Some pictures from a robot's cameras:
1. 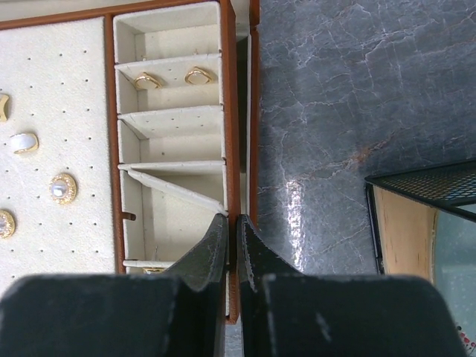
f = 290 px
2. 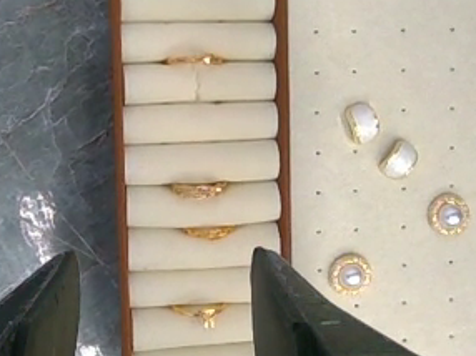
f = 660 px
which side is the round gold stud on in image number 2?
right

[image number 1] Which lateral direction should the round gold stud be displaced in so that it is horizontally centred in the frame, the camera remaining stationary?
right

